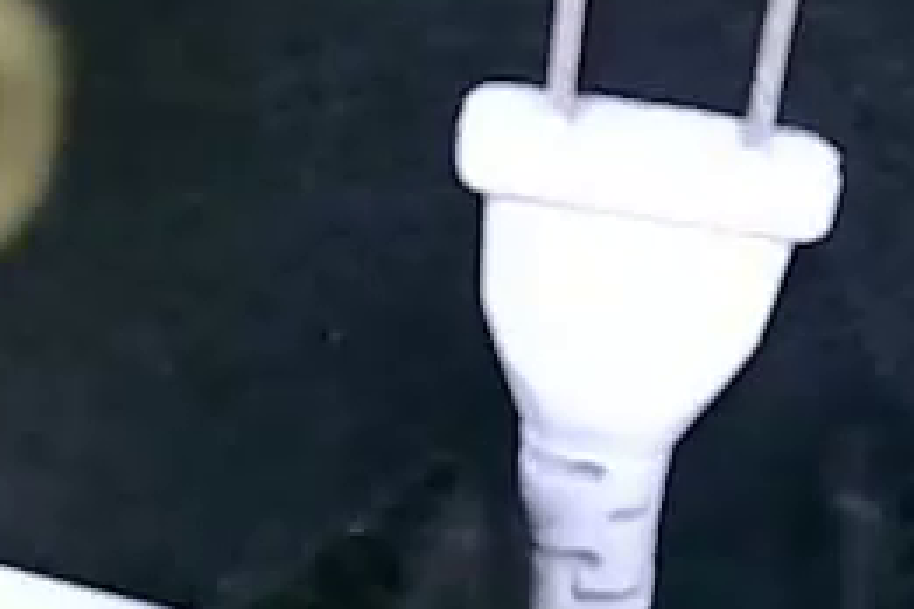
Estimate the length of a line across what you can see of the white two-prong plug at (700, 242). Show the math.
Real span ≈ 2.3 cm
Opposite edges: (480, 269), (827, 227)
Apparent span = √((827 − 480)² + (269 − 227)²) = 350 px
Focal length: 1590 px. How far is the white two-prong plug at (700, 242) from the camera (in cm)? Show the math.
Distance from the camera = focal length × real span ÷ apparent span = 1590 × 2.3 ÷ 350 = 10.4 cm
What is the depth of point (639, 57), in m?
0.104
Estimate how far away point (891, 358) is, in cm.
11.2
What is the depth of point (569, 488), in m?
0.109
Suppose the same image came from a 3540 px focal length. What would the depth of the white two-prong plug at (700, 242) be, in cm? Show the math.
Distance from the camera = focal length × real span ÷ apparent span = 3540 × 2.3 ÷ 350 = 23.3 cm
